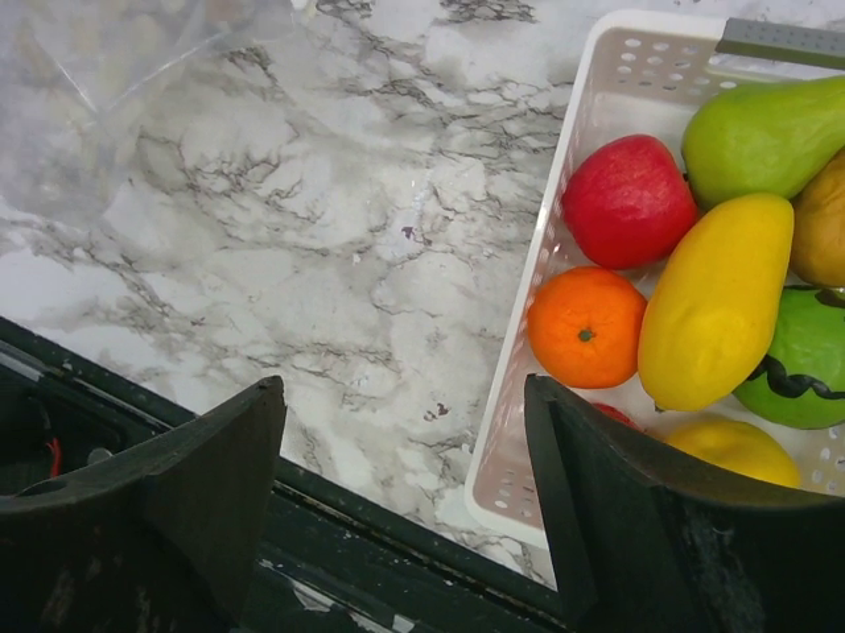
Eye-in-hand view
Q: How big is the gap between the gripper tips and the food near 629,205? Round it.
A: About 8 inches
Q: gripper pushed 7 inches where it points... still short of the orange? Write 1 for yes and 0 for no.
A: 0
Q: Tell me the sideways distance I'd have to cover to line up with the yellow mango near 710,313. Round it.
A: Right 6 inches
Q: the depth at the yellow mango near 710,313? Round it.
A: About 10 inches
